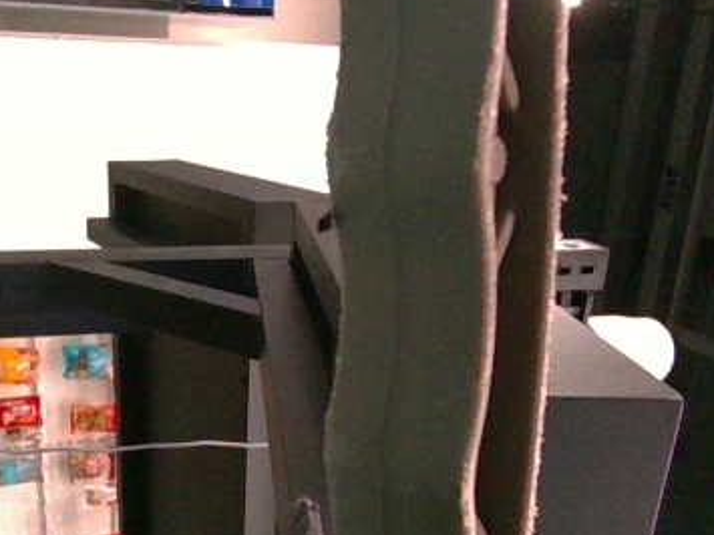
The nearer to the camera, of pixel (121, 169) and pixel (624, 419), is pixel (624, 419).
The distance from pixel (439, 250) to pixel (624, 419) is 23.1 cm.
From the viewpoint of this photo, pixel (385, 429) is 6.5 cm away.
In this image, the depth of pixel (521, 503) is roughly 6.8 cm.
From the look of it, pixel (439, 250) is 6.5 cm from the camera.
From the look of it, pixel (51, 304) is 60.9 cm from the camera.
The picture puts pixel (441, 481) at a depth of 6.3 cm.
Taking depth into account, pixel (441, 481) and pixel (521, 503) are 0.9 cm apart.
